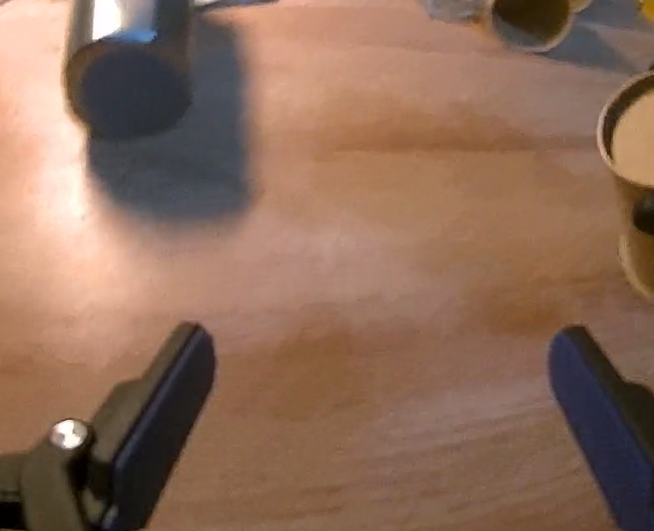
1. What is the depth value of point (313, 107)? (in inches) No need to be exact.
11 inches
2. Depth check: which is nearer the camera, point (88, 222) or point (250, 140)?
point (88, 222)
3. Estimate how far point (339, 272) lies from point (250, 140) in the physical scene. (in inches) No need to be exact.
4 inches
4. Estimate, in the real 3D scene, the distance from point (419, 202) to point (600, 162). (in inches) No need to be exact.
6 inches
5. For this image, is the camera closer to point (419, 202) or not, when compared with point (642, 104)?
no
6. Give me the range from the camera to point (600, 162). (in inches) No need to be exact.
12 inches
7. Distance, point (88, 222) to point (313, 107)? (in inches) No need to be exact.
6 inches
8. How far from the camera would you say point (339, 272) is? (in inches) No need to be exact.
9 inches
